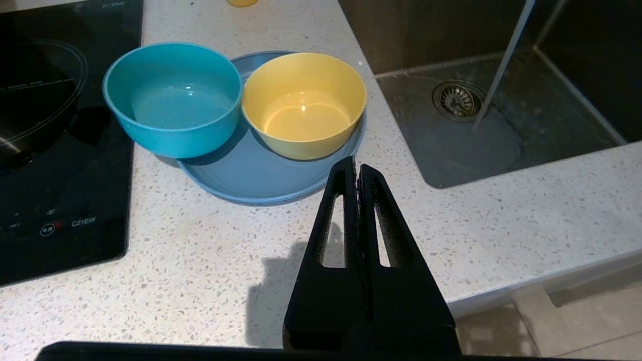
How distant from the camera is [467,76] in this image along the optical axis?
67.8 cm

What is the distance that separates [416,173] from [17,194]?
0.389m

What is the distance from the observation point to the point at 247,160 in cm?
33.0

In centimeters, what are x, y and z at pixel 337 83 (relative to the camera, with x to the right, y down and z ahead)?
(1.6, -10.8, 34.7)

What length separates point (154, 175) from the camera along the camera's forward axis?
0.326m

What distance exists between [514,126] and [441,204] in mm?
432

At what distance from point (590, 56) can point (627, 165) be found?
425mm

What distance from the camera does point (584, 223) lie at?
29.8 cm

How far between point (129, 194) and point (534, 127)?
684 mm

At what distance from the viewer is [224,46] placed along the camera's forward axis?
0.428 meters

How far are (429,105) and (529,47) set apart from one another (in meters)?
0.280

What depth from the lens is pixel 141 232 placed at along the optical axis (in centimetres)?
29.4

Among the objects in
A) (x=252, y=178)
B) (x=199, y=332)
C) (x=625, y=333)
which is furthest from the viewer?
(x=625, y=333)

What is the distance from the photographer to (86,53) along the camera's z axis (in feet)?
1.385

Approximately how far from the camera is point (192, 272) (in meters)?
0.275

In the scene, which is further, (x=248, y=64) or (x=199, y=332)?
(x=248, y=64)

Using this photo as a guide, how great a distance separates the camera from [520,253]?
0.285 metres

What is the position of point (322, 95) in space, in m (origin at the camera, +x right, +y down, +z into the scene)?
(0.000, -0.099, 0.361)

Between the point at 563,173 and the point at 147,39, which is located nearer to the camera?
the point at 563,173

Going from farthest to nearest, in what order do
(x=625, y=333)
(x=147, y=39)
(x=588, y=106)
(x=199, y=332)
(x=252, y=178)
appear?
(x=625, y=333)
(x=588, y=106)
(x=147, y=39)
(x=252, y=178)
(x=199, y=332)

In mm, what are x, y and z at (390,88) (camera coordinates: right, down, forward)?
(141, -197, 670)

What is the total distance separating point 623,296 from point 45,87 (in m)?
1.478

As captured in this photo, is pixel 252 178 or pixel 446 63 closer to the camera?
pixel 252 178
